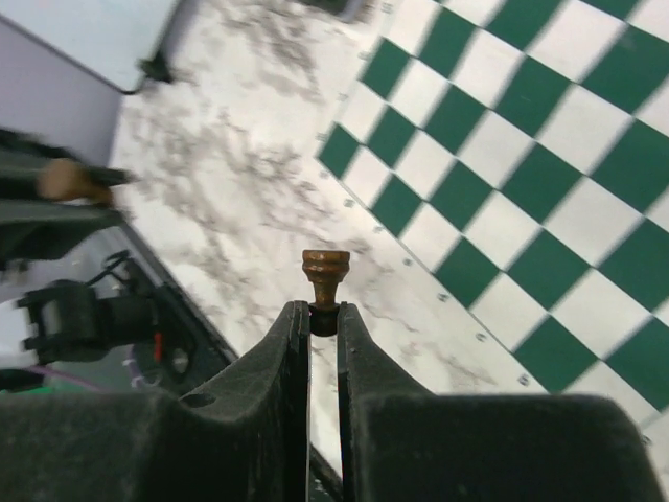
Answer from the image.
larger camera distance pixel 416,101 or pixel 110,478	pixel 416,101
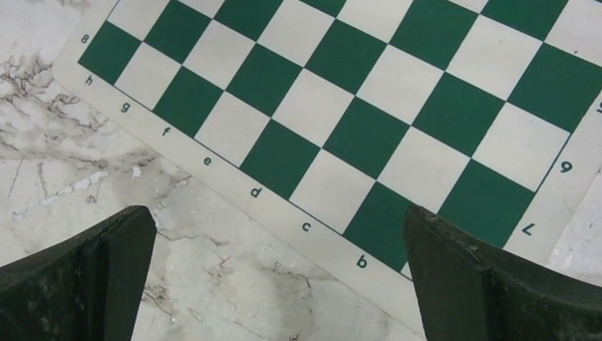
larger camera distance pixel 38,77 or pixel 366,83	pixel 38,77
